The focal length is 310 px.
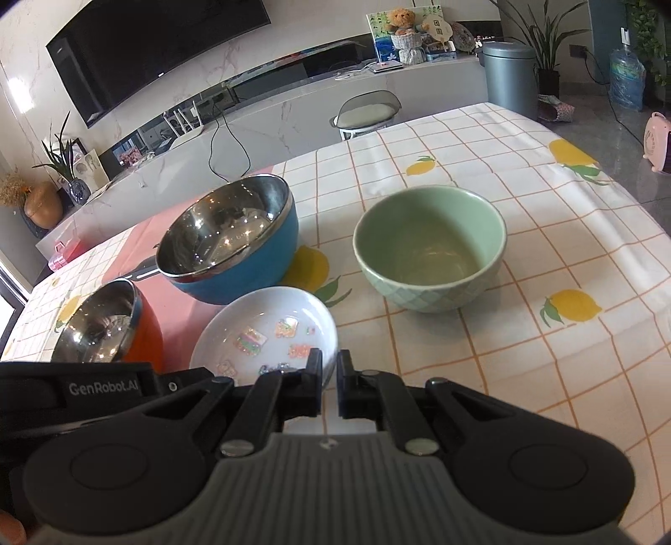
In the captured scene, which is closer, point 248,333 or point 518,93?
point 248,333

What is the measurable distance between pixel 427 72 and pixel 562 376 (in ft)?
4.49

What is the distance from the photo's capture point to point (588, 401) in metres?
0.12

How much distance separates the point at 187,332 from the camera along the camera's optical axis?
0.840 feet

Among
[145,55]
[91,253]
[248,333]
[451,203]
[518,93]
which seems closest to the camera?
[248,333]

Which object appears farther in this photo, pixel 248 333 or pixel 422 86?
pixel 422 86

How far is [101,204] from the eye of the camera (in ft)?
4.68

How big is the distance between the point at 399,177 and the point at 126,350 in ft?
0.98

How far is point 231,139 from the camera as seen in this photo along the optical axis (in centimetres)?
127.9

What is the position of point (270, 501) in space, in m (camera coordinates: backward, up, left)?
(-0.041, -0.035, 0.010)

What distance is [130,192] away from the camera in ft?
4.64

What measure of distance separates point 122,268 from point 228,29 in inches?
50.63

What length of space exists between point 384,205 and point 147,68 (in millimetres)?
1622

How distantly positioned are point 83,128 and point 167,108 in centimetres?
62.4

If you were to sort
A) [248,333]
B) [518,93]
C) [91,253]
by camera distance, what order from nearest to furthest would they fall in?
[248,333] < [91,253] < [518,93]

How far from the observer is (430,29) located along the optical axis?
1.04m

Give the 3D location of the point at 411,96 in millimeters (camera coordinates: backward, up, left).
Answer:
(-1154, 806, -347)

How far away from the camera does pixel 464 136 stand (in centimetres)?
34.7

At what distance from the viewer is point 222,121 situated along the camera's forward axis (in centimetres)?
126.4

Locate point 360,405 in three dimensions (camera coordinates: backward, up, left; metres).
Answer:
(-0.089, -0.036, -0.009)

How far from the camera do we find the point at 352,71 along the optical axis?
1.25 meters

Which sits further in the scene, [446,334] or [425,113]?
[425,113]

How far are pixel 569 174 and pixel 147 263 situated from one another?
20.10 inches
